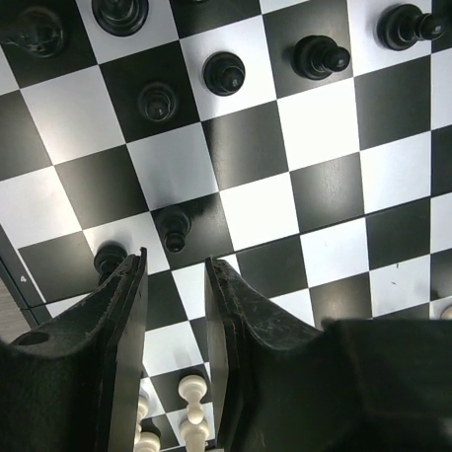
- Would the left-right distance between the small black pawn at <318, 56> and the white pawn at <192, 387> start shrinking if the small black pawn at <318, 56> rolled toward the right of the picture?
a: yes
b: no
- b: no
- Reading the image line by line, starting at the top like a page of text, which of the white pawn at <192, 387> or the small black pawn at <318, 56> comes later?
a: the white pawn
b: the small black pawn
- a: the white pawn
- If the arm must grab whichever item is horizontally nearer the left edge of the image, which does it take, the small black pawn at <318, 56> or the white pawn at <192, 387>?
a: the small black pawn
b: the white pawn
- b: the white pawn
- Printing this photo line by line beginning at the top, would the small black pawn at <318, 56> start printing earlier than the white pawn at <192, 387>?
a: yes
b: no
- a: yes
